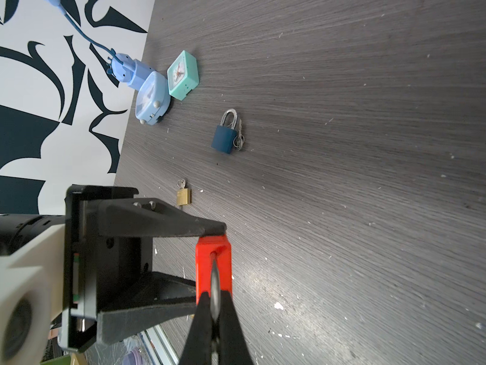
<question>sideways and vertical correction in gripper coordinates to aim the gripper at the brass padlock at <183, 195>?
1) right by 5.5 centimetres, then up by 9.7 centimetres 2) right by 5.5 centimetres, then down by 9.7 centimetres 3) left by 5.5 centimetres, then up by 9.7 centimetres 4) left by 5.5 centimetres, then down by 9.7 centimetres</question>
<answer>4</answer>
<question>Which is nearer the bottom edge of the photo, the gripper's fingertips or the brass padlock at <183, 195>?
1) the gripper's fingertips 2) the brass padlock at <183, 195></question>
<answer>1</answer>
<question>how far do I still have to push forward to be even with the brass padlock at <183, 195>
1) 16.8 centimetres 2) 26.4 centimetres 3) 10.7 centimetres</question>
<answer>2</answer>
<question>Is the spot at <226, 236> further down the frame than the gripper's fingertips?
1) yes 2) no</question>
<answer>2</answer>
